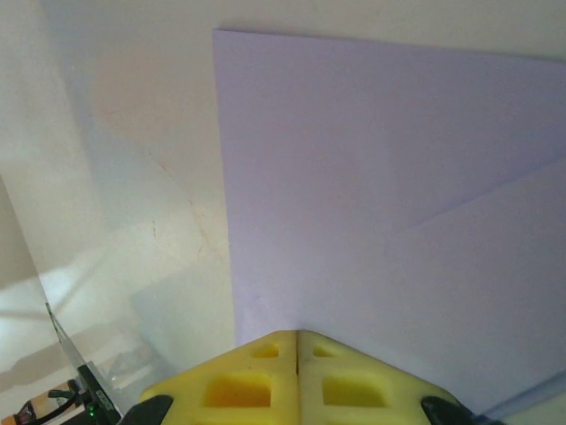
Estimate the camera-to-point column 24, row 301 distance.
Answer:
roughly 64.7 cm
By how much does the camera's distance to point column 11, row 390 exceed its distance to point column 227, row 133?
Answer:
roughly 56.2 cm
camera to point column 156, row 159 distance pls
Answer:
roughly 12.9 cm
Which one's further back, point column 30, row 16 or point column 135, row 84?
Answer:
point column 30, row 16
